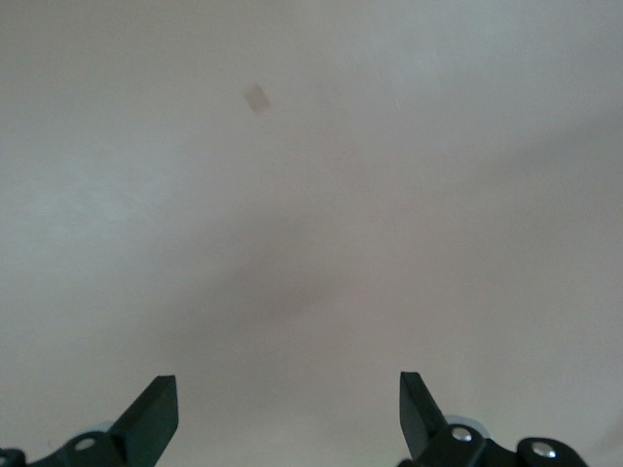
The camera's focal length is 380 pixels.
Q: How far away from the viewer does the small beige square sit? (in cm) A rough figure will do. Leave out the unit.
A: 47
